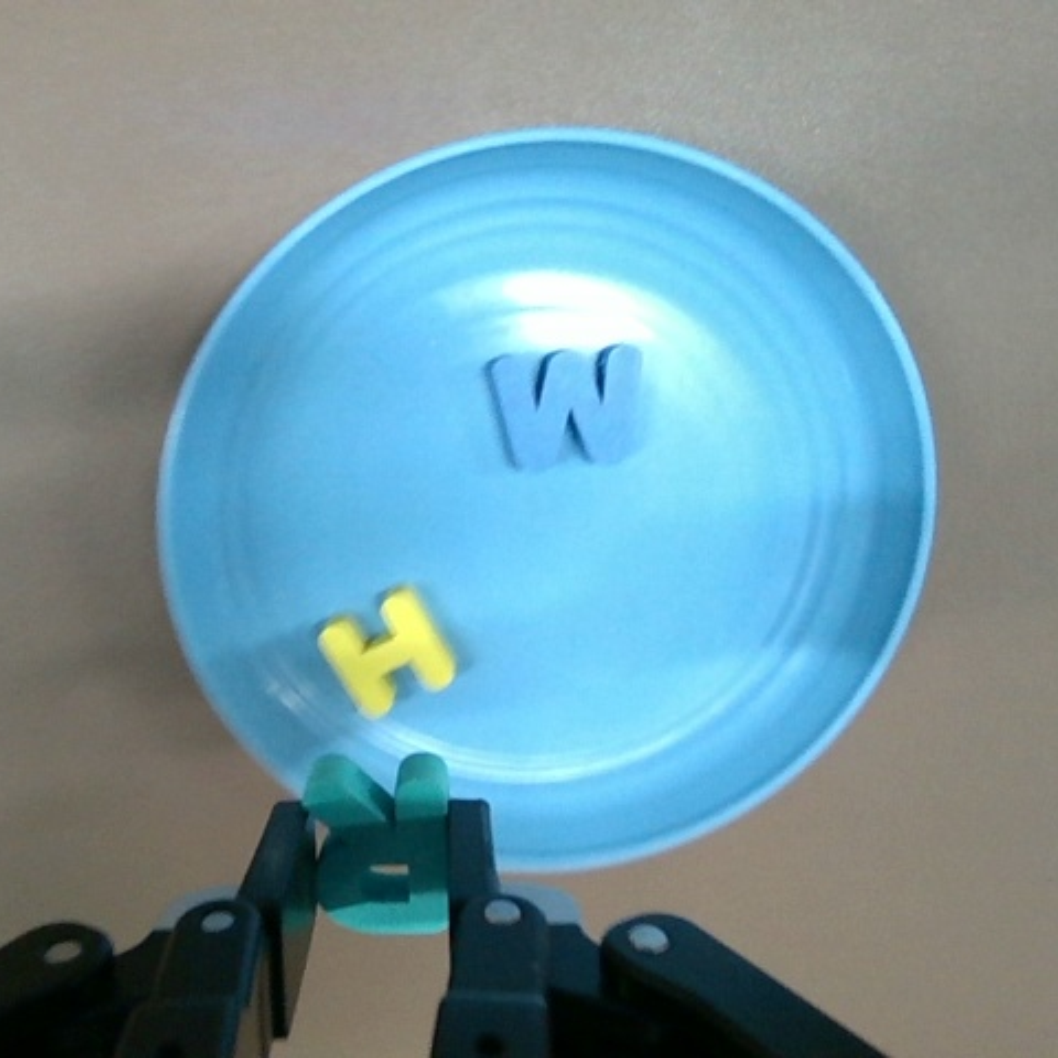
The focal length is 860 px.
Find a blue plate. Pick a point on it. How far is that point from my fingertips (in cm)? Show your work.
Where the fingertips would meet: at (380, 842), depth ≈ 16.4 cm
Blue plate: at (668, 607), depth ≈ 24.4 cm
Ahead = object depth - fingertip depth = 24.4 - 16.4 = 8.0 cm
Right of the fingertips ≈ 7.7 cm
Down from the fingertips ≈ -3.8 cm
Total distance = √(ahead² + right² + down²) = √(8.0² + 7.7² + (-3.8)²) = 11.7 cm
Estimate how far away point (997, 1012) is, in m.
0.295
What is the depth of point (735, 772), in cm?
24.5
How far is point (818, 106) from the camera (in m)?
0.212
